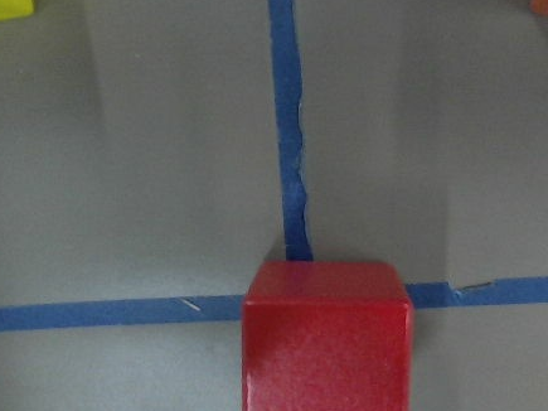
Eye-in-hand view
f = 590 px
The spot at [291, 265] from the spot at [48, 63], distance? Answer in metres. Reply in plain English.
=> The estimated distance from the spot at [48, 63] to the spot at [291, 265] is 0.111 metres.
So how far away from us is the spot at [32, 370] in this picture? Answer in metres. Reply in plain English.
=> The z-distance from the camera to the spot at [32, 370] is 0.232 metres.
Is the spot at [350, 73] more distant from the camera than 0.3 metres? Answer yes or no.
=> no
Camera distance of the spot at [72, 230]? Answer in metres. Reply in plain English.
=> The camera sees the spot at [72, 230] at a depth of 0.222 metres.
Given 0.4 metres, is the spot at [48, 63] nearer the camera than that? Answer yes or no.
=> yes
